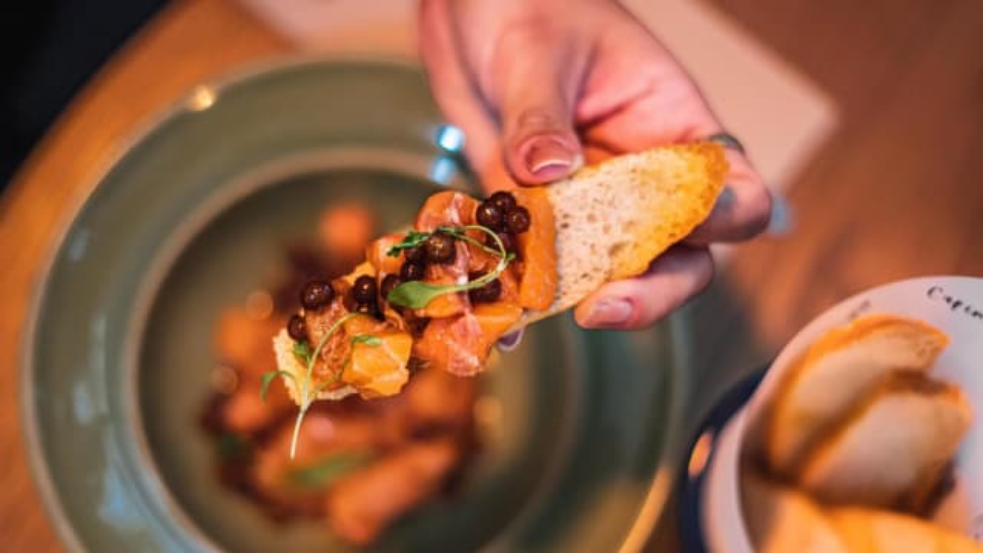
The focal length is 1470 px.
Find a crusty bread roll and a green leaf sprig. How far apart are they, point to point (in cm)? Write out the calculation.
Crusty bread roll: at (602, 226), depth ≈ 36.4 cm
Green leaf sprig: at (307, 378), depth ≈ 32.6 cm
Offset in the image plane ≈ 7.7 cm
Depth offset = 36.4 - 32.6 = 3.8 cm
Straight-line distance = √(offset in the image plane² + depth offset²) = √(7.7² + 3.8²) = 8.6 cm
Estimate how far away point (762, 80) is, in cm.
44.7
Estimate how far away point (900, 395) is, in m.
0.335
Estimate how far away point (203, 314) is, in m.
0.422
